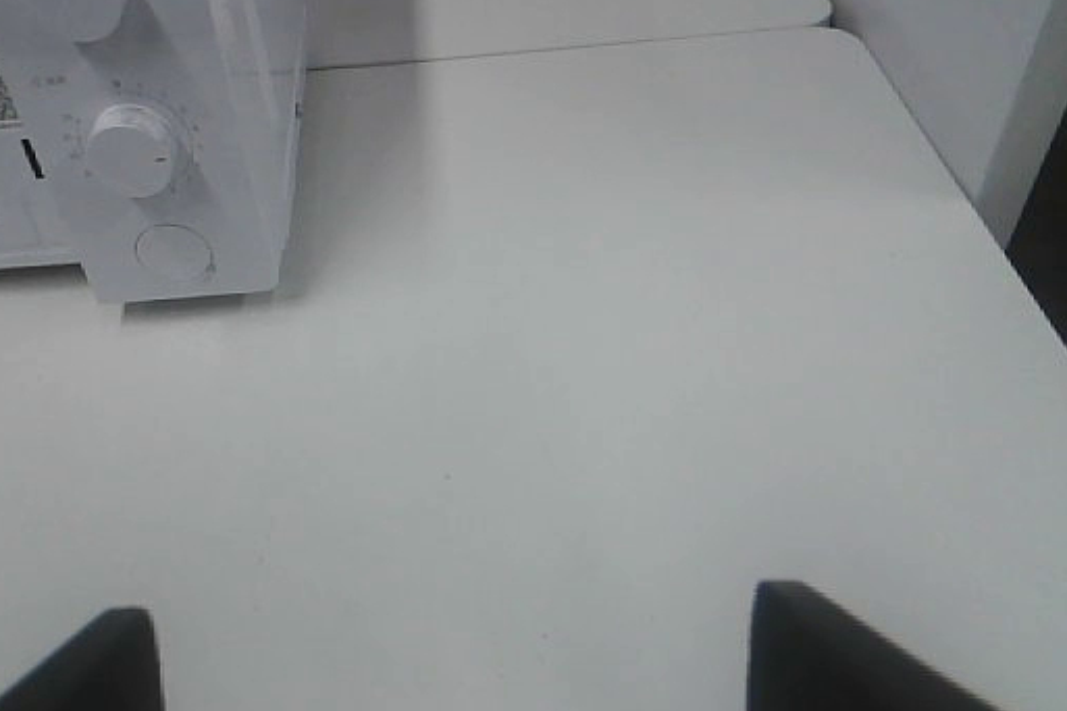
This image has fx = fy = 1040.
- the round button @ [171, 250] width (real): 34 millimeters.
- distance from camera to the round button @ [171, 250]: 499 millimeters.
- camera-to-dial @ [134, 142] distance: 437 millimeters.
